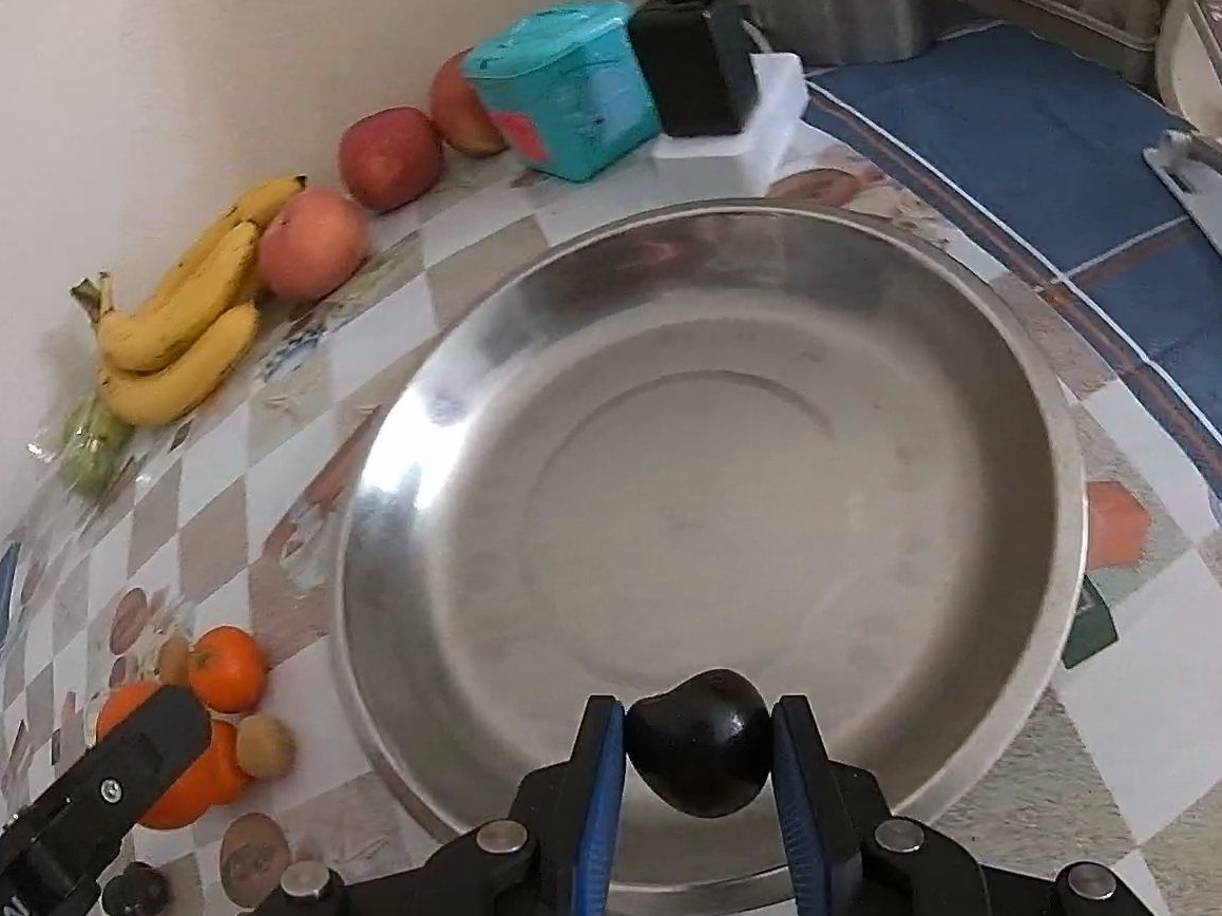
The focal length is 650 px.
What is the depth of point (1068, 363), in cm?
18.9
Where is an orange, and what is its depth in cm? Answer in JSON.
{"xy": [227, 664], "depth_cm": 20.7}
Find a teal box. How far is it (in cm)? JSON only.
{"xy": [561, 83], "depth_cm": 25.1}
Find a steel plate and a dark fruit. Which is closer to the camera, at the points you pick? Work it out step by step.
Steel plate: pixel (766, 440), depth ≈ 21.0 cm
Dark fruit: pixel (695, 740), depth ≈ 10.9 cm
Depths: 10.9 < 21.0
Closer to the camera: dark fruit
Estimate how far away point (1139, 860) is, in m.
0.127
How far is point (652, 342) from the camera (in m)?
0.238
